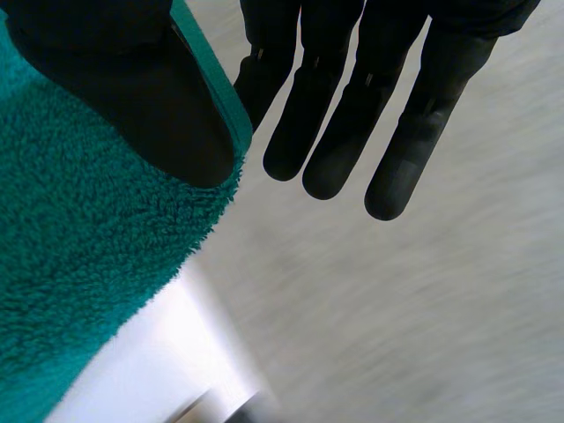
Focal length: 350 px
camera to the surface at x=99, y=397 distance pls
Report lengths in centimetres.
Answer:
34.0 centimetres
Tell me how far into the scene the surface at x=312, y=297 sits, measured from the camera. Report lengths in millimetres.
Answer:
590 millimetres
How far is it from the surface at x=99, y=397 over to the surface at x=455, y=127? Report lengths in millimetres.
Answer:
576 millimetres
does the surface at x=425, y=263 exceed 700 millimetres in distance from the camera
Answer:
no
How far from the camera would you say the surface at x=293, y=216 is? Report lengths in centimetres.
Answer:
58.0 centimetres
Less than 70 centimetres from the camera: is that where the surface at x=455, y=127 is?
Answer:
yes
